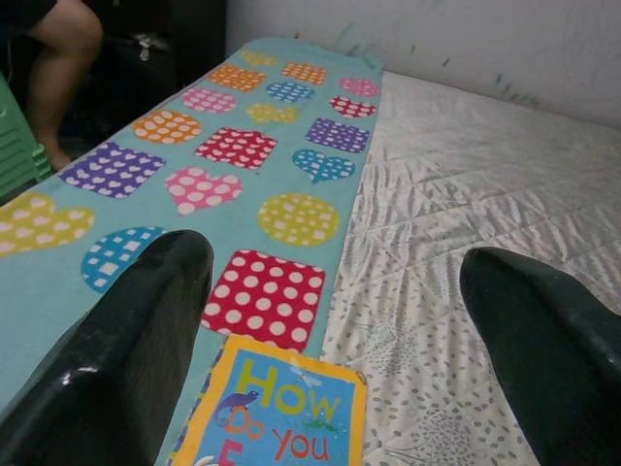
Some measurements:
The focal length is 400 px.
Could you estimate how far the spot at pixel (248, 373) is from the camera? Around 16.4 inches
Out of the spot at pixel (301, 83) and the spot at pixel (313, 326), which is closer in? The spot at pixel (313, 326)
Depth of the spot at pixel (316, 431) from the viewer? Around 15.1 inches
